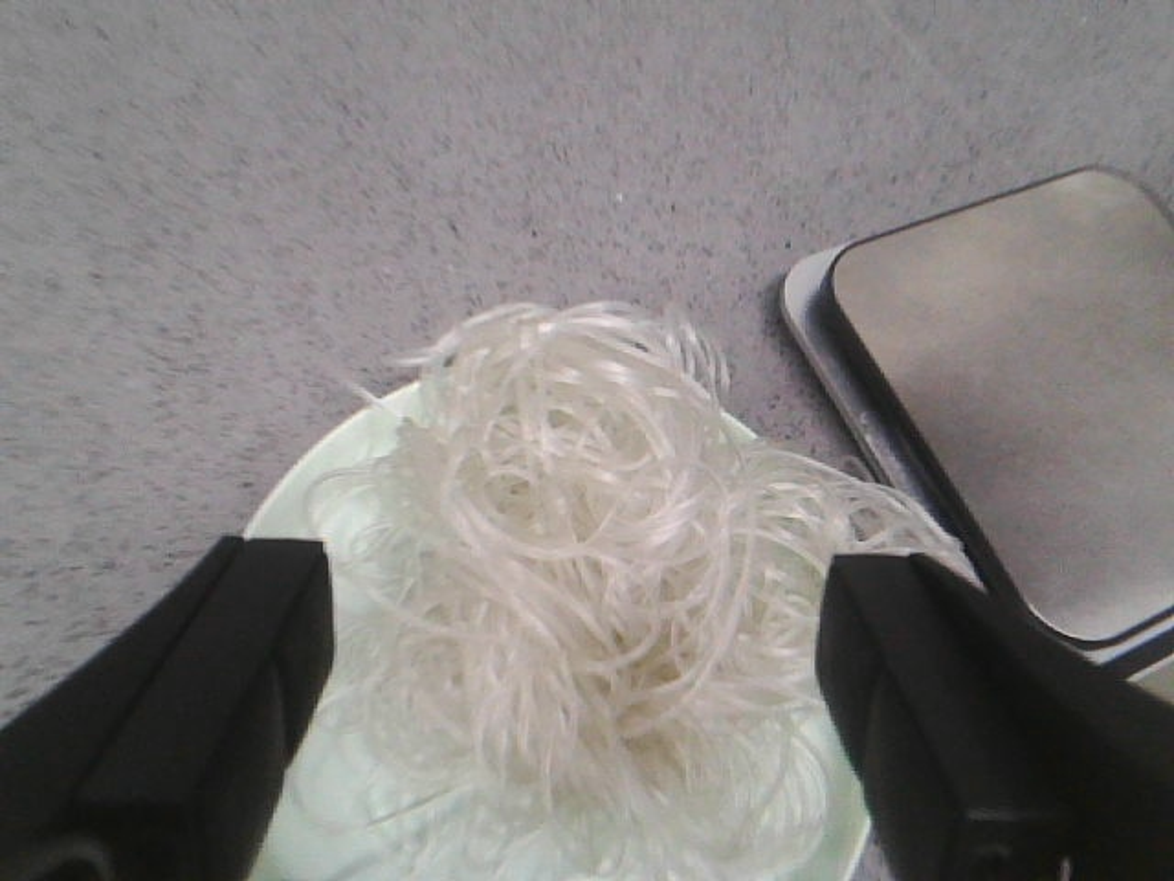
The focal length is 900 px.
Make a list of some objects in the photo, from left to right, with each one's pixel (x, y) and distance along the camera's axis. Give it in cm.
1. pale green plate: [310, 837], 23.1 cm
2. white stringy noodle pile: [580, 637], 19.3 cm
3. silver metal case: [1006, 362], 28.1 cm

